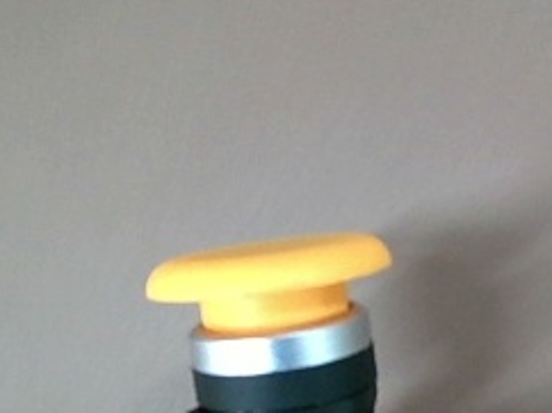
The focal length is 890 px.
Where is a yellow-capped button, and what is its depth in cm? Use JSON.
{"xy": [261, 288], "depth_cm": 13.0}
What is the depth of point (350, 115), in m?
0.205
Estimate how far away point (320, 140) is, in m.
0.206
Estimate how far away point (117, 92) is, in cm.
21.6
